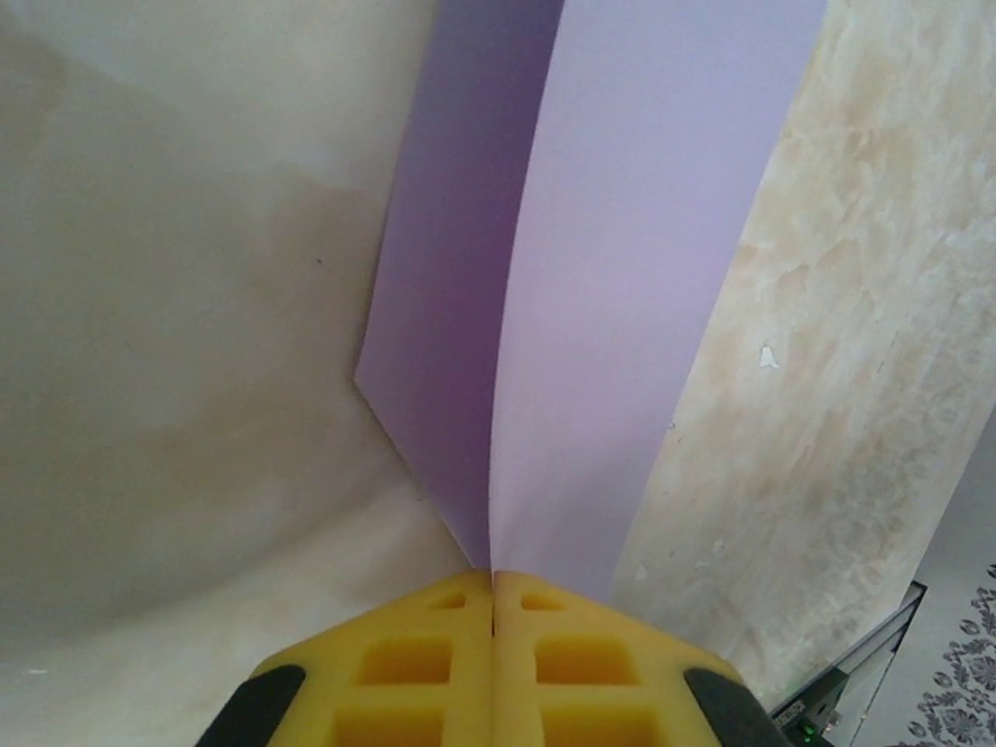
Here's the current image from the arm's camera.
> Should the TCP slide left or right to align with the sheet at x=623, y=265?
Right.
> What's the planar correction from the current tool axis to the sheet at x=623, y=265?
Right 27mm, then up 38mm.
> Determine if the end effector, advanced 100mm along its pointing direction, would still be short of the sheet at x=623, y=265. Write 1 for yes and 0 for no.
0
